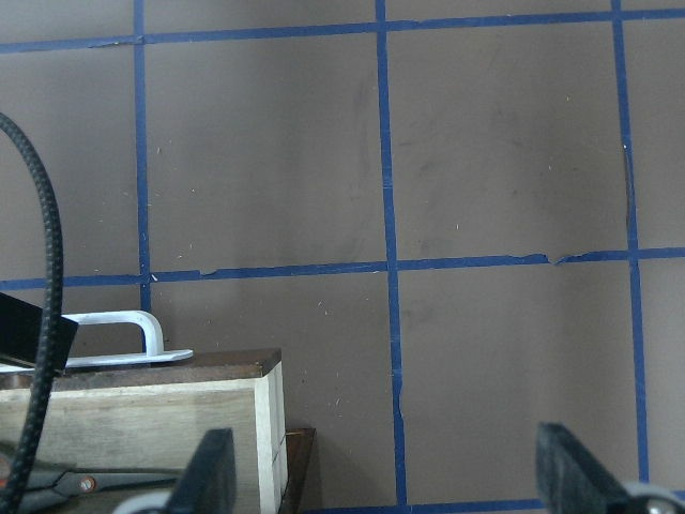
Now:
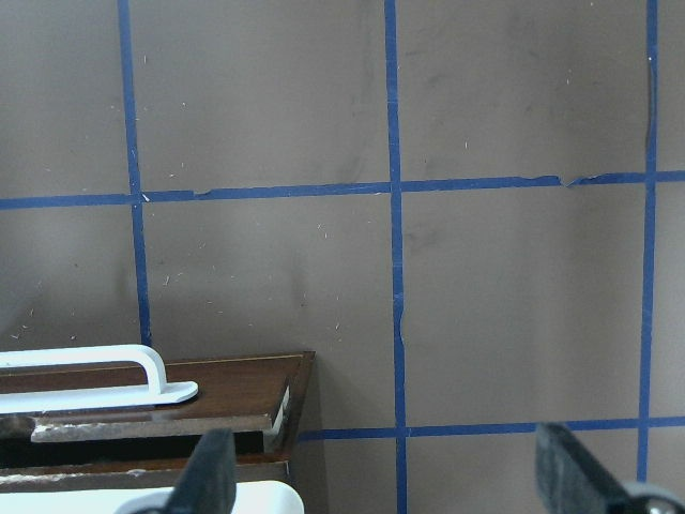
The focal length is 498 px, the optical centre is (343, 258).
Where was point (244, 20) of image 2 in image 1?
[251, 116]
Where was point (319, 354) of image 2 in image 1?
[319, 431]
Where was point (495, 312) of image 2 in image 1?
[491, 386]
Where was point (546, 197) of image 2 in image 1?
[535, 274]
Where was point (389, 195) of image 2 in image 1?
[386, 273]
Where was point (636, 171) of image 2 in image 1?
[619, 249]
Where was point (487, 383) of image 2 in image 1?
[487, 459]
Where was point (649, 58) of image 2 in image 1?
[624, 146]
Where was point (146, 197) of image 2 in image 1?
[154, 277]
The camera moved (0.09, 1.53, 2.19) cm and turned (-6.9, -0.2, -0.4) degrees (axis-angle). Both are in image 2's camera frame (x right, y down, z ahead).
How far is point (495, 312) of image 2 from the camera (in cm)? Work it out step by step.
Match in image 1: (491, 386)
Lens distortion: small
With the camera's turn undone = (491, 386) rotated by (6.9, 0.2, 0.4) degrees = (489, 325)
Shift in y = 325 - 312 = 13 px
Pixels from centre = 325 - 258 = 67 px
Depth = (focal length * move down - pixels from centre * move ahead) / shift = (498 * 1.53 - 67 * 2.19) / 13 = (761.94 - 146.73) / 13 = 615.21 / 13 = 47.3 cm
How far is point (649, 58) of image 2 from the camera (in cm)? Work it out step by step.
Match in image 1: (624, 146)
Lens distortion: small
With the camera's turn undone = (624, 146) rotated by (6.9, 0.2, 0.4) degrees = (637, 83)
Shift in y = 83 - 58 = 25 px
Pixels from centre = 83 - 258 = -175 px
Depth = (focal length * move down - pixels from centre * move ahead) / shift = (498 * 1.53 - (-175) * 2.19) / 25 = (761.94 - (-383.25)) / 25 = 1145.19 / 25 = 45.8 cm
